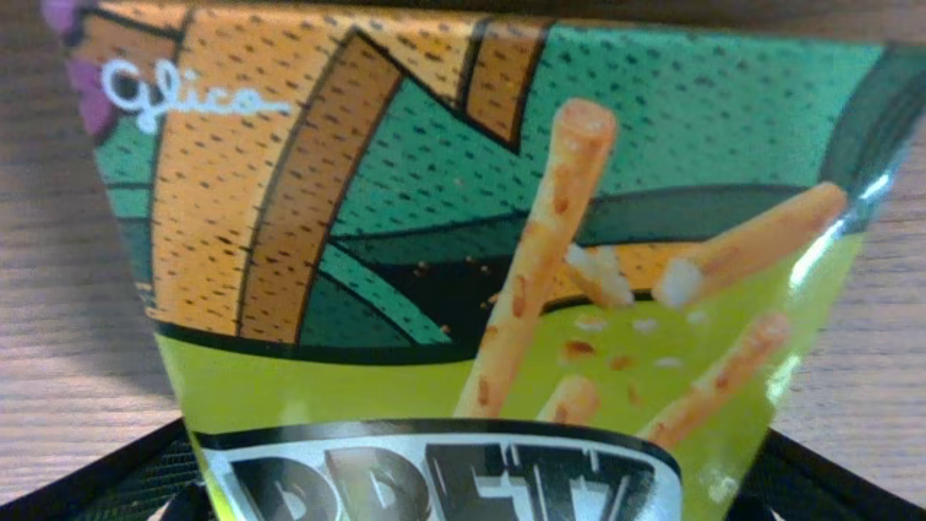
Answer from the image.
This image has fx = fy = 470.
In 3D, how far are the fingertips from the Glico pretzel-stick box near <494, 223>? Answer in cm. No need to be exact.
6

